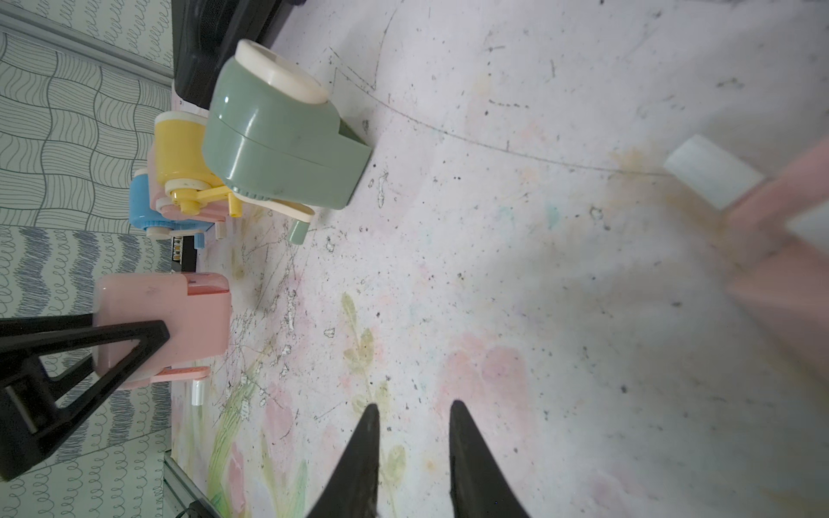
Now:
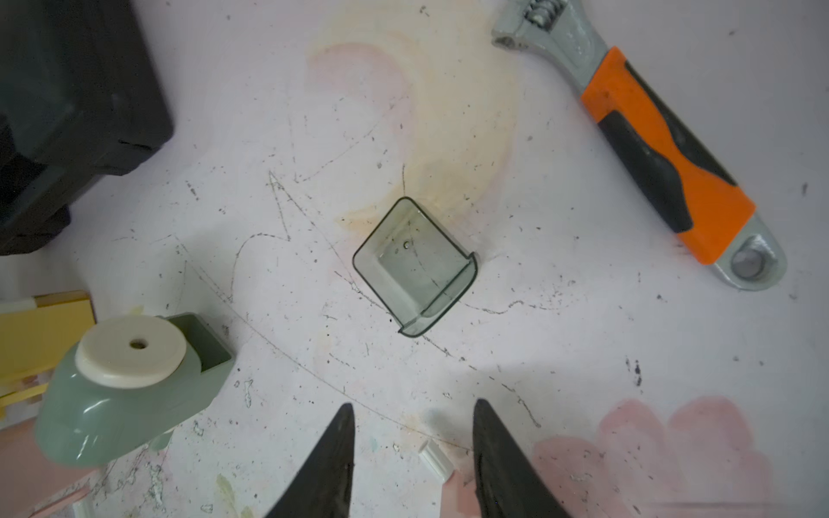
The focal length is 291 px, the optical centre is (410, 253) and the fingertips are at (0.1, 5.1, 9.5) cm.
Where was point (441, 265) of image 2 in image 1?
out of view
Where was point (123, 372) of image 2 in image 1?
[284, 71]
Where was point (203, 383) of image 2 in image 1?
[343, 151]
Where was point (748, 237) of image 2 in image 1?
out of view
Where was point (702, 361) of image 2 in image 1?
out of view
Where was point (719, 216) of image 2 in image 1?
out of view
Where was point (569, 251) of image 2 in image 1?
out of view
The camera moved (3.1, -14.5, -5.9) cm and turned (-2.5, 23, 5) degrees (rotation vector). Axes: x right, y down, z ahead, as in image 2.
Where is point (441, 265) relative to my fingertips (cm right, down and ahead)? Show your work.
Match in image 1: out of view, so can't triangulate
Depth by eye ~ 17.8 cm
Right of the camera = (x - centre x) * depth / focal length = (441 - 410) * 17.8 / 291 = 1.9 cm
Down from the camera = (y - centre y) * depth / focal length = (265 - 253) * 17.8 / 291 = 0.7 cm
Offset = (right, down, depth) - fingertips = (1.9, 0.7, 17.8) - (0.1, 5.1, 9.5) = (1.8, -4.4, 8.3) cm
Between the fingers? no
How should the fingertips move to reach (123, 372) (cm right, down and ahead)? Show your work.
Match in image 1: (284, 71)
Lens distortion: small
Corrected for the turn = (284, 71) rotated by (2.5, -23, -5) degrees = (69, 6)
Parallax in y = 6 - 372 = -366 px
Pixels from centre = 6 - 253 = -247 px
Depth = (focal length * move down - pixels from centre * move ahead) / parallax = (291 * (-14.5) - (-247) * (-5.9)) / (-366) = (-4219.5 - 1457.3) / (-366) = -5676.8 / (-366) = 15.5 cm
Right of the camera ~ -15.4 cm
Down from the camera ~ 6.0 cm
Offset = (right, down, depth) - fingertips = (-15.4, 6.0, 15.5) - (0.1, 5.1, 9.5) = (-15.5, 0.9, 6.0) cm
Between the fingers? no
